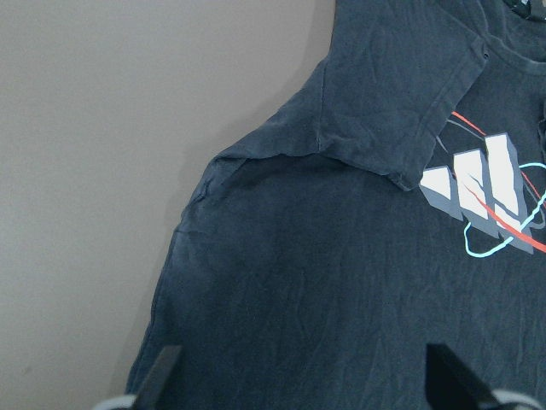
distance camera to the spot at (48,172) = 243 mm.
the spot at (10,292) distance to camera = 222 mm.
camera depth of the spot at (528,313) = 381 mm.
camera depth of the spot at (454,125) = 388 mm.
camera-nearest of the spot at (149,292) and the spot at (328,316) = The spot at (149,292).
